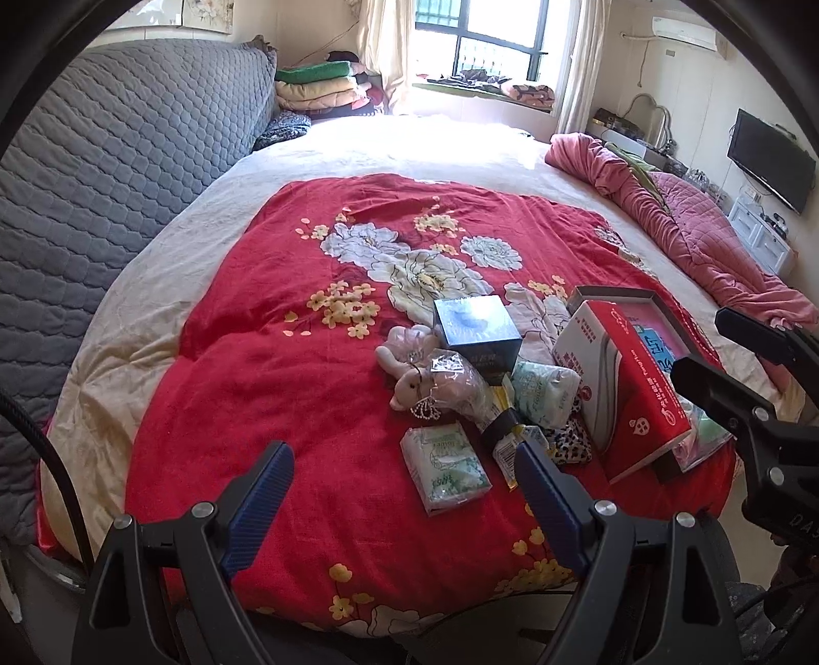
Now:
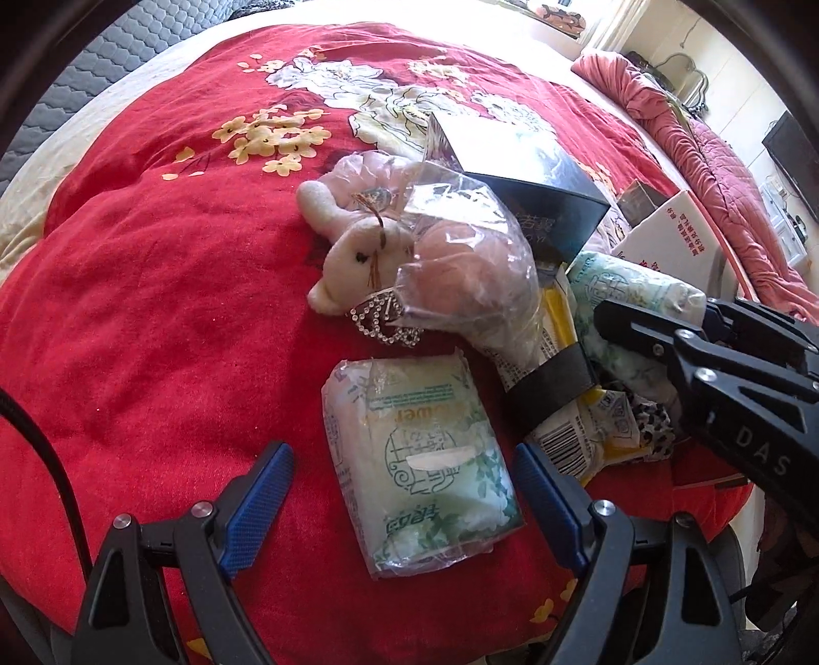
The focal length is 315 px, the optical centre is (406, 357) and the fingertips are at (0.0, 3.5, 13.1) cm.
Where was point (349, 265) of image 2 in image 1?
[407, 389]
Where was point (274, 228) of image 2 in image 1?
[366, 371]
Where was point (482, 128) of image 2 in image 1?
[459, 311]
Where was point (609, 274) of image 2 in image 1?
[529, 373]
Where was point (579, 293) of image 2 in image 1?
[515, 385]
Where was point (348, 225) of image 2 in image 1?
[403, 371]
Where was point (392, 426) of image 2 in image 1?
[431, 448]
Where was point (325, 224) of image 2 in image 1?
[391, 370]
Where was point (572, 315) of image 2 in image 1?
[508, 396]
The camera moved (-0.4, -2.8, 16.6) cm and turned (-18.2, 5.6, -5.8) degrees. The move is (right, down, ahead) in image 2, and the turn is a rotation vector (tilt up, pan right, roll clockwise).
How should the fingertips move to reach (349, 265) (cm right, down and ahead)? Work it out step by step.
Match in image 1: (407, 389)
Lens distortion: small
With the camera's turn undone = (407, 389) rotated by (18.2, -5.6, 5.8) degrees = (378, 286)
Parallax in x = 378 - 349 = 29 px
Pixels from centre = 378 - 406 = -28 px
Depth = (focal length * move right - pixels from centre * move ahead) / parallax = (315 * (-0.4) - (-28) * 16.6) / 29 = (-126 - (-464.8)) / 29 = 338.8 / 29 = 11.7 cm
Right of the camera: about -2.2 cm
Down from the camera: about -3.6 cm
Offset = (right, down, depth) - fingertips = (-2.2, -3.6, 11.7) - (0.0, 3.5, 13.1) = (-2.2, -7.1, -1.4) cm
Between the fingers? no
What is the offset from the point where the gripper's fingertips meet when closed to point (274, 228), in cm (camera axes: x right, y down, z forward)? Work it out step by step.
Match in image 1: (366, 371)
Lens distortion: too large to triangulate
Depth by eye: about 13.4 cm
Right of the camera: about -6.4 cm
Down from the camera: about -6.3 cm
Offset = (right, down, depth) - fingertips = (-6.4, -6.3, 13.4) - (0.0, 3.5, 13.1) = (-6.4, -9.8, 0.3) cm
Between the fingers? no
